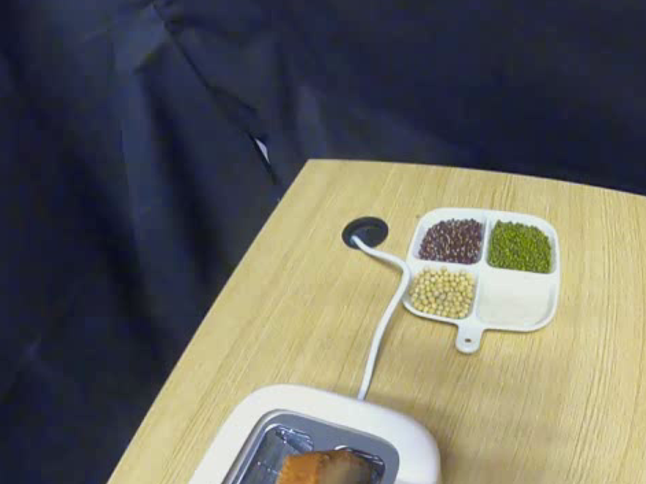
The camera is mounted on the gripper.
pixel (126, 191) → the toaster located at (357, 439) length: 780mm
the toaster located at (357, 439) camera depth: 200mm
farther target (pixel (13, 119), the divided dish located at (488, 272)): pixel (13, 119)
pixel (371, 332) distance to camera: 449mm
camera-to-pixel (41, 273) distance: 688mm
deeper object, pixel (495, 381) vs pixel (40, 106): pixel (40, 106)
